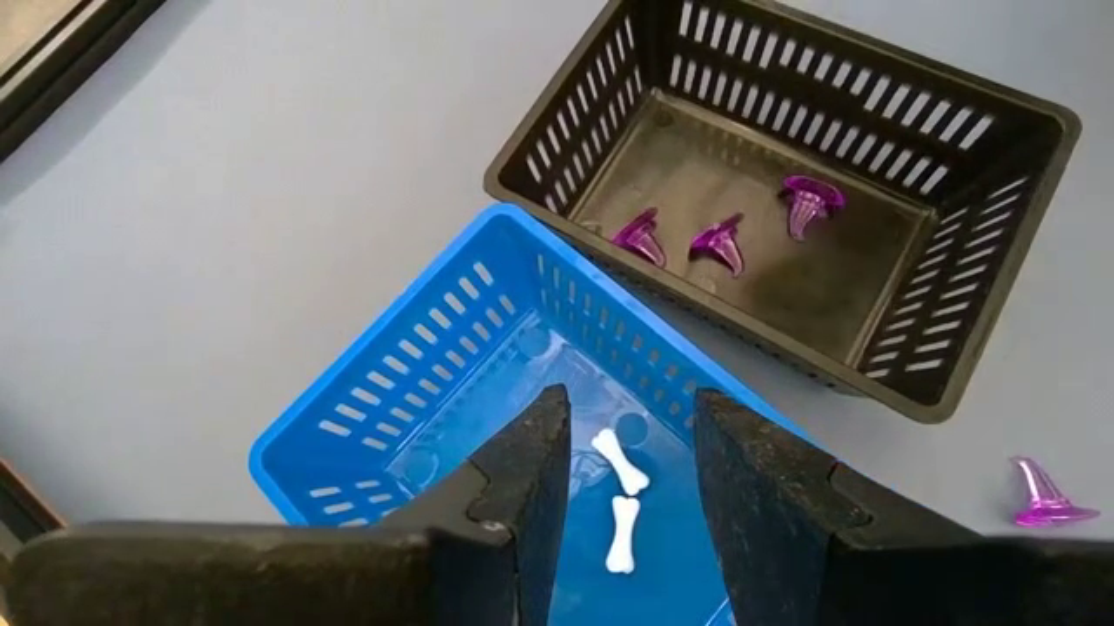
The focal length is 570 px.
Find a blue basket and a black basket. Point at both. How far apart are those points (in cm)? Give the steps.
Blue basket: at (512, 322), depth ≈ 22.3 cm
Black basket: at (714, 96), depth ≈ 23.8 cm
Difference across the image ≈ 12.7 cm
Depth difference = 23.8 − 22.3 = 1.5 cm
Total distance = √(difference across the image² + depth difference²) = √(12.7² + 1.5²) = 12.8 cm
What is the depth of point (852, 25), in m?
0.254
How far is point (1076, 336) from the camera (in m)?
0.206
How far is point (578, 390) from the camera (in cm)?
21.7
